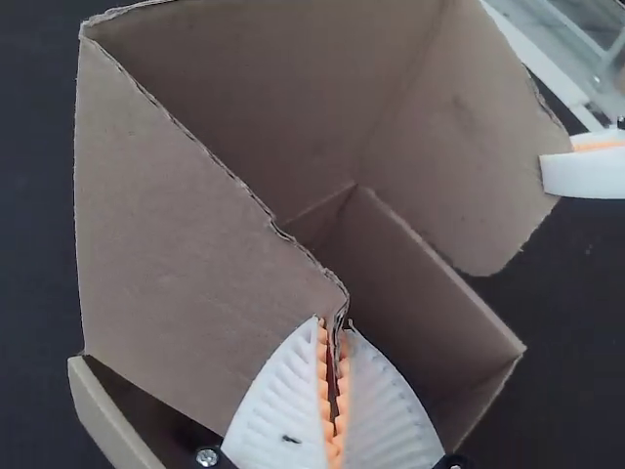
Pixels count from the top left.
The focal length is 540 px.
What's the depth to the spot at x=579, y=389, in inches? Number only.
14.4
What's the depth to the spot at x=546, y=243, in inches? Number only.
17.7
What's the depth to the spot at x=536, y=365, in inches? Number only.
14.5
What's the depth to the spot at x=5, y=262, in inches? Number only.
10.7
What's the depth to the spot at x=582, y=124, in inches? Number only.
24.3
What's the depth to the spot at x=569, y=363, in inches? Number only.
14.9
